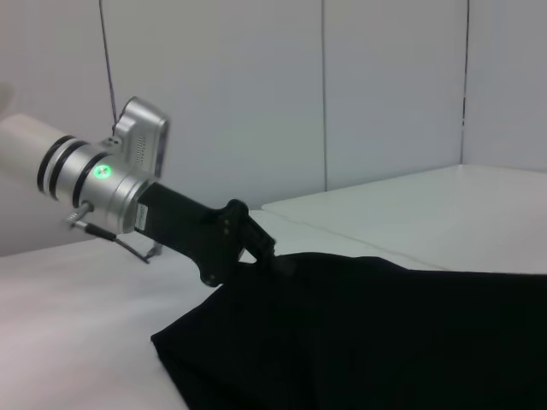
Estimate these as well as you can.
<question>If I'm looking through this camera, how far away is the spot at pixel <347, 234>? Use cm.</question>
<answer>about 74.0cm</answer>
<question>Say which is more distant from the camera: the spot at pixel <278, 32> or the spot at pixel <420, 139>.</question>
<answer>the spot at pixel <420, 139></answer>
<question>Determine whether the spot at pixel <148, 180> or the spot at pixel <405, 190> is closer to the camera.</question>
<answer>the spot at pixel <148, 180></answer>
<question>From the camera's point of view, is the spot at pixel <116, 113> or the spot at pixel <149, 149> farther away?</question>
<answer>the spot at pixel <116, 113></answer>
